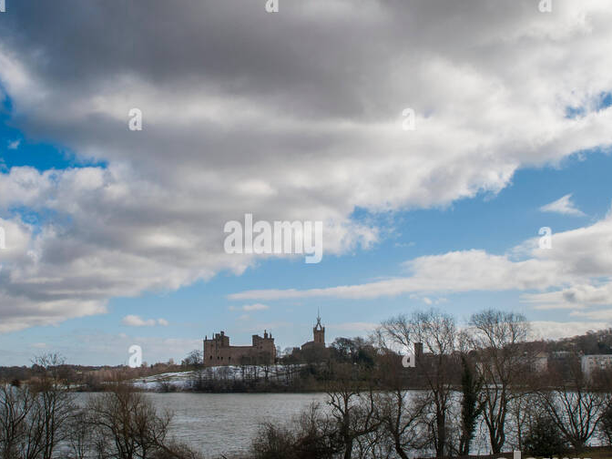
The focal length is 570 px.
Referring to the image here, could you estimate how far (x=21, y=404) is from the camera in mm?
39851

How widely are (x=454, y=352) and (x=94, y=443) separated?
101 feet

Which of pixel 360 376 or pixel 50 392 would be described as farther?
pixel 360 376

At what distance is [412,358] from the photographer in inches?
1942

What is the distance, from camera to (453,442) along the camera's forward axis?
4609 cm

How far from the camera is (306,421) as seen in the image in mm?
43650

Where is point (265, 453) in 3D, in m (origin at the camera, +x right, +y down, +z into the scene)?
(-2.94, 16.14, 39.51)

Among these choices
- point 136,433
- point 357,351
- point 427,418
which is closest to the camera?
point 136,433

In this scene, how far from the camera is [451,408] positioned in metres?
48.7

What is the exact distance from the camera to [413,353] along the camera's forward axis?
165 feet

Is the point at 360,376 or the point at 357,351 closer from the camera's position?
the point at 360,376

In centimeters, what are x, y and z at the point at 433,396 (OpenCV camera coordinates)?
(1036, 1380, 4634)

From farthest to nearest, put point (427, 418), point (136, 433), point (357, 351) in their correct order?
point (357, 351)
point (427, 418)
point (136, 433)

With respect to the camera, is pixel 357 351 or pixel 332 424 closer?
pixel 332 424

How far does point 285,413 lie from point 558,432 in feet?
106

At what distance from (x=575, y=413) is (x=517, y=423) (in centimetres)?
809

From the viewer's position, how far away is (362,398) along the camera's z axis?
46201 mm

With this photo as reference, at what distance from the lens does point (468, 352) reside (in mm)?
50135

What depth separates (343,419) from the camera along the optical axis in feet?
140

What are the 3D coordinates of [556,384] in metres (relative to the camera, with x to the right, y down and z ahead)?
(23.04, 14.55, 53.19)

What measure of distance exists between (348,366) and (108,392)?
1996 centimetres

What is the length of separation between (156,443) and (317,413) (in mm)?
13790

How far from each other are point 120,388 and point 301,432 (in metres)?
14.2
